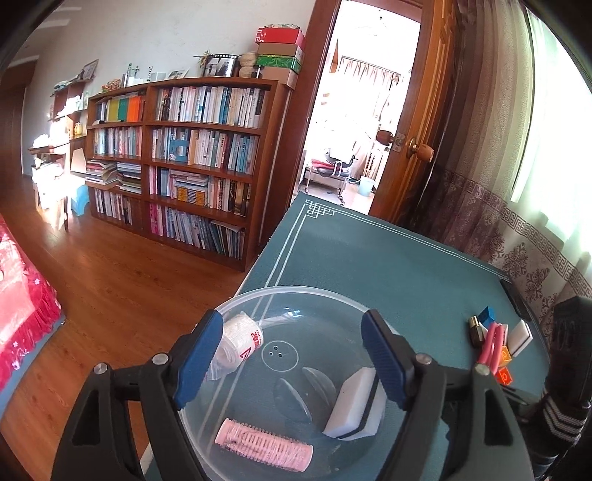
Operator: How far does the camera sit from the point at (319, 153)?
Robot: 295.1cm
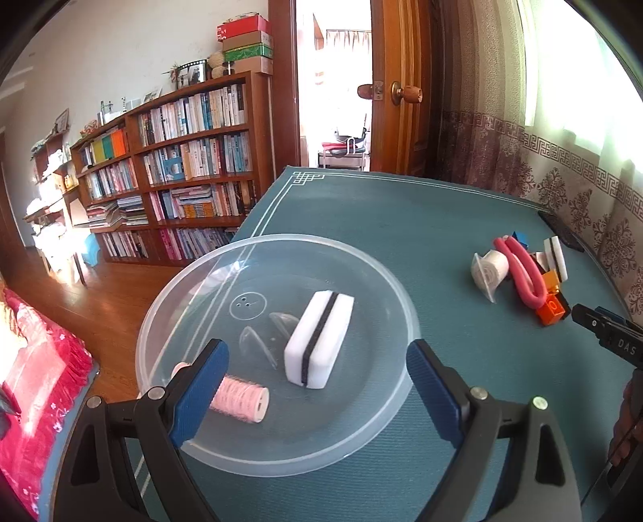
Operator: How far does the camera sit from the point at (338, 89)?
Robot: 300.4cm
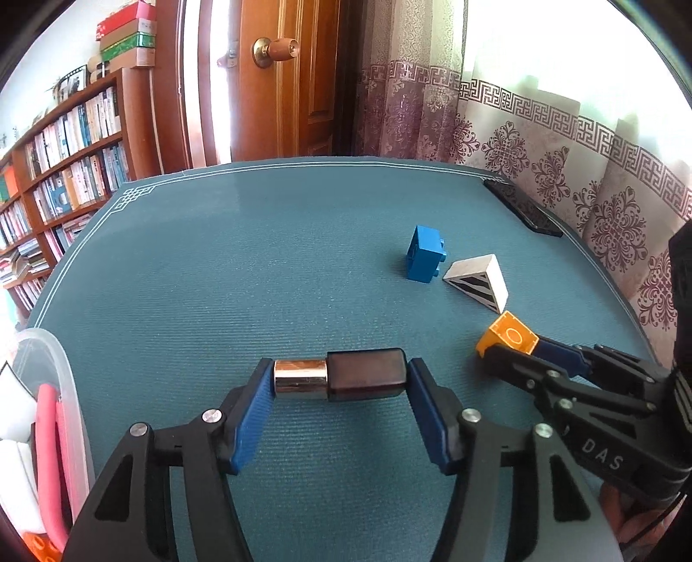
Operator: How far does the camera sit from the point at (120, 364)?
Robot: 13.0cm
